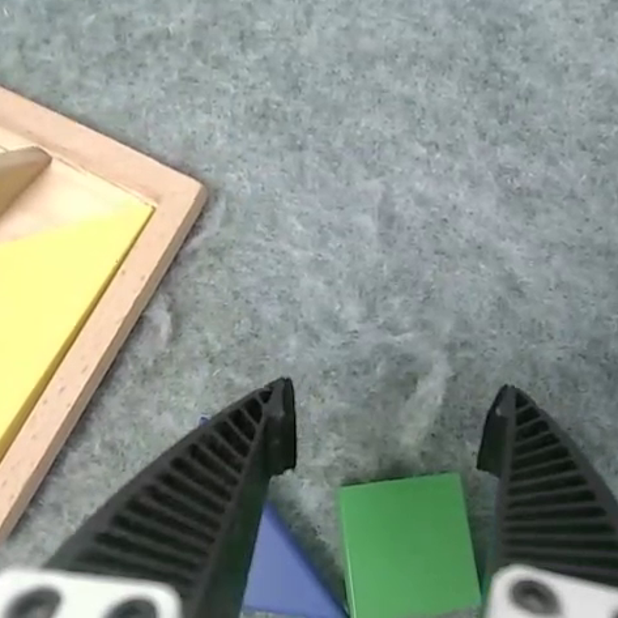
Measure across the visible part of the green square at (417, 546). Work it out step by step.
Physical size ≈ 3.7 cm
Edge pixels: (344, 556), (471, 540)
Apparent size = √((471 - 344)² + (556 - 540)²) = 128 px
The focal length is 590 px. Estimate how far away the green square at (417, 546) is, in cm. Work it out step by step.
Depth = focal length × physical size / apparent size = 590 × 3.7 / 128 = 17.1 cm
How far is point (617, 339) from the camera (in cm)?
19.3
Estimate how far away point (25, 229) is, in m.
0.203
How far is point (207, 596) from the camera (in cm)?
7.9
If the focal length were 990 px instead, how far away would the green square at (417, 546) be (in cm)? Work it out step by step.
Depth = focal length × physical size / apparent size = 990 × 3.7 / 128 = 28.6 cm
